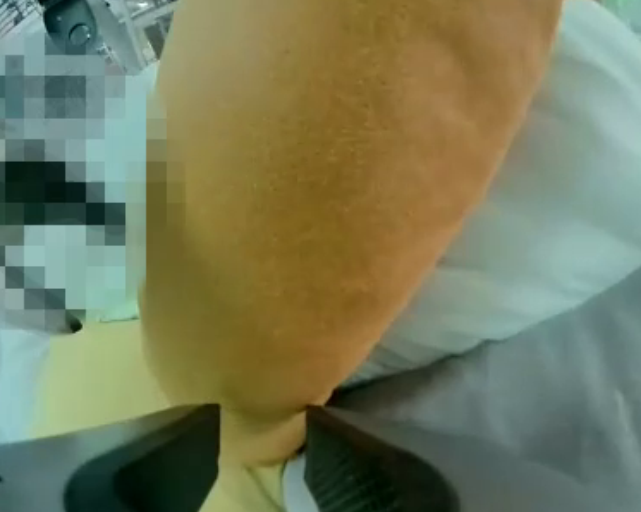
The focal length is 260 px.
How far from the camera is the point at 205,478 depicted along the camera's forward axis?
0.072 m

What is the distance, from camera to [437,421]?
11.7 centimetres

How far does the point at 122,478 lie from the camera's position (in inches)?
1.39

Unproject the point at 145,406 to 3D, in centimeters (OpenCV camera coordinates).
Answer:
(-17.9, 15.7, 20.3)

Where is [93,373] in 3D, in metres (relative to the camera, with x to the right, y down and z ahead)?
(-0.286, 0.149, 0.231)

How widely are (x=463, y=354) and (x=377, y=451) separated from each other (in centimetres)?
9.9

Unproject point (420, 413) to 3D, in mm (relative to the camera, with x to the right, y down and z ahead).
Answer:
(59, 86, 130)

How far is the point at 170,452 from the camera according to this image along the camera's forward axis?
55 millimetres

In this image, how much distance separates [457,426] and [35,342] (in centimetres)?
60.0

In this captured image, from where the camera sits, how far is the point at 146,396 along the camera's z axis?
8.35 inches

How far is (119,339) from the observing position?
0.267 metres

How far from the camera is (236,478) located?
180mm

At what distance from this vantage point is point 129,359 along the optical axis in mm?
244

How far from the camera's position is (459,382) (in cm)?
12.3
